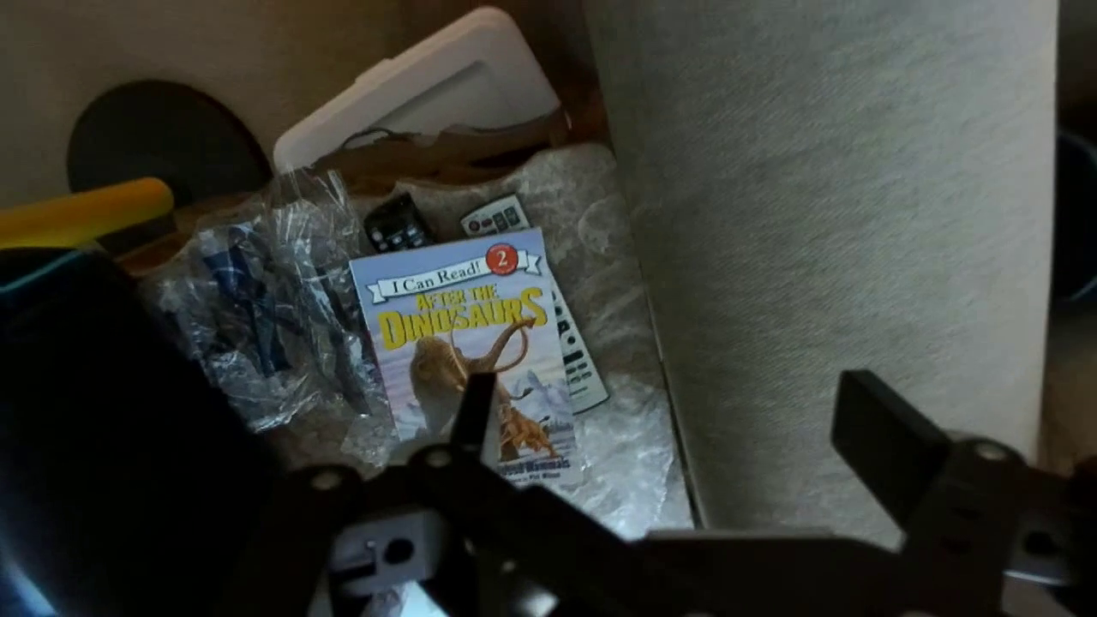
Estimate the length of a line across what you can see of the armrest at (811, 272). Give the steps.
True span ≈ 26.1 cm
Edge pixels: (644, 272), (1051, 272)
Span in the image = 1051 - 644 = 407 px
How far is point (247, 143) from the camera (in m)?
1.041
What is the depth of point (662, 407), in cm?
56.0
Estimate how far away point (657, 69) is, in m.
0.359
